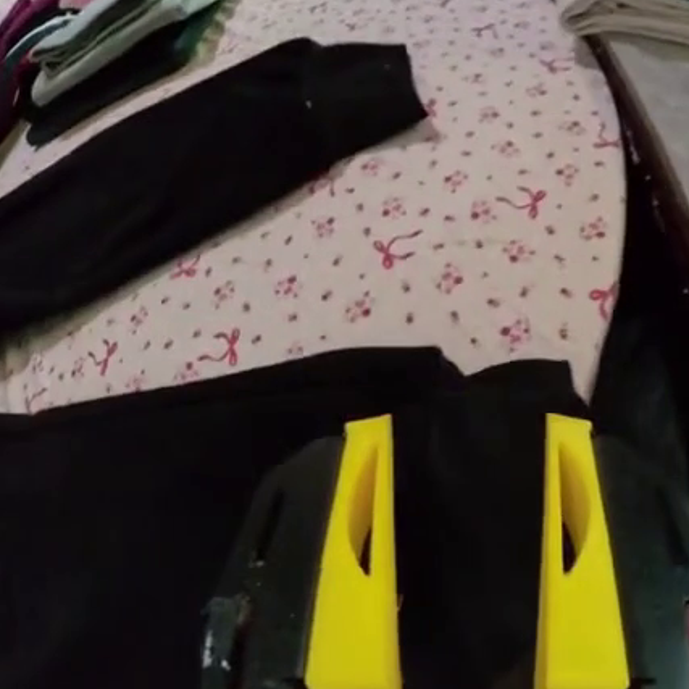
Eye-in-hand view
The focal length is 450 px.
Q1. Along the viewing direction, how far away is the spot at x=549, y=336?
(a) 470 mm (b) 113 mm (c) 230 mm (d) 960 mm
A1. (c) 230 mm

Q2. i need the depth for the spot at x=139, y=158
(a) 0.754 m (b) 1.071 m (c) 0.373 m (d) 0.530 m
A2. (c) 0.373 m

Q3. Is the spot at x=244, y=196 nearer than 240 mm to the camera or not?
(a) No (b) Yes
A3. (a) No

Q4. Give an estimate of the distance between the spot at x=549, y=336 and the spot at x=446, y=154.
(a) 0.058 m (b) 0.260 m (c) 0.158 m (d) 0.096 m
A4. (c) 0.158 m

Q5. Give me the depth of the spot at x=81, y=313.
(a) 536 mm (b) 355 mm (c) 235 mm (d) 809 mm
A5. (b) 355 mm

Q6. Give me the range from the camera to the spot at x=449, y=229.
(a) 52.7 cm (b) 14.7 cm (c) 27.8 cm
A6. (c) 27.8 cm

